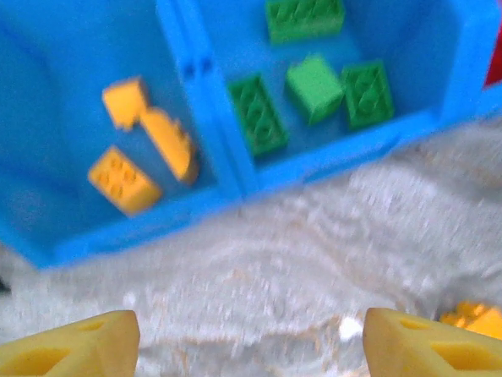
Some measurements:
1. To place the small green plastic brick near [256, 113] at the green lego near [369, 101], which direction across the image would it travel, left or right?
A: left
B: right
B
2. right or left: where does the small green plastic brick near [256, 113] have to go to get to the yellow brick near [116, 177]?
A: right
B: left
B
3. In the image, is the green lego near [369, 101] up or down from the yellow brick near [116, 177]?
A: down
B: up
B
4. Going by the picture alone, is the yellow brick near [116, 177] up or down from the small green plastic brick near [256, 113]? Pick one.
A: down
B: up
A
